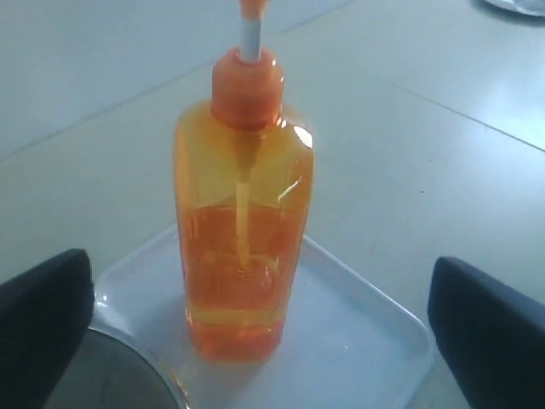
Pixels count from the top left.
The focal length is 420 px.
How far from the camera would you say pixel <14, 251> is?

16.0 inches

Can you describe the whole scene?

A translucent orange pump bottle, partly filled with liquid, stands on a pale tray on a light-coloured surface. Dark gripper fingers show at the left and right edges, and part of a round, dark object with a shiny rim is at the lower left. A bit of a shiny object is also visible in the top right corner.

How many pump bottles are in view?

Just one.

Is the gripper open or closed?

It is open.

